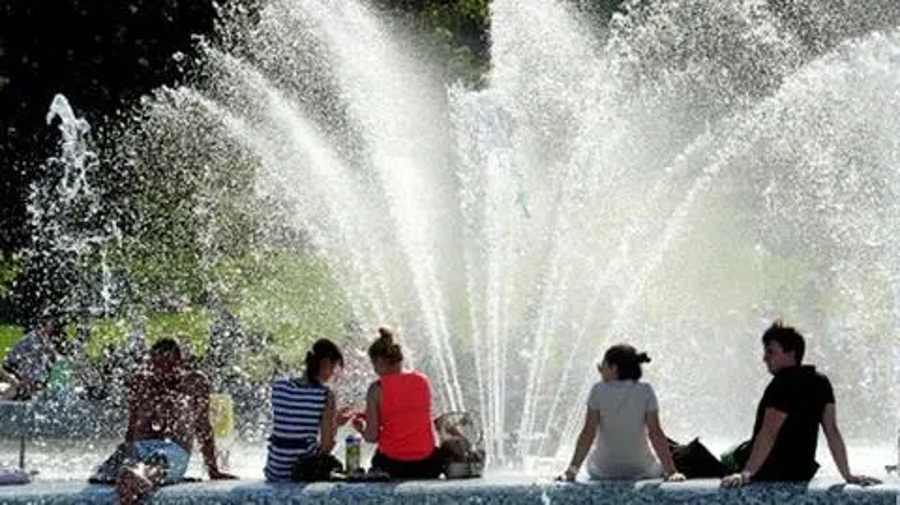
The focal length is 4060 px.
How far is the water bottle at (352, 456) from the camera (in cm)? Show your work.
Opposite edges: (353, 433), (353, 473)
Real size: about 18.3 cm
Size in pixels = 473 - 433 = 40 px
Distance = focal length * real size / size in pixels = 4060 * 18.3 / 40 = 1857.5 cm
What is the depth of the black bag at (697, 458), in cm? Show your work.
Opposite edges: (668, 439), (727, 472)
Real size: about 30.9 cm
Size in pixels = sqrt((727 - 668)^2 + (472 - 439)^2) = 68 px
Distance = focal length * real size / size in pixels = 4060 * 30.9 / 68 = 1844.9 cm
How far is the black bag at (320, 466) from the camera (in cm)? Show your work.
Opposite edges: (292, 470), (343, 466)
Real size: about 22.7 cm
Size in pixels = sqrt((343 - 292)^2 + (470 - 466)^2) = 51 px
Distance = focal length * real size / size in pixels = 4060 * 22.7 / 51 = 1807.1 cm
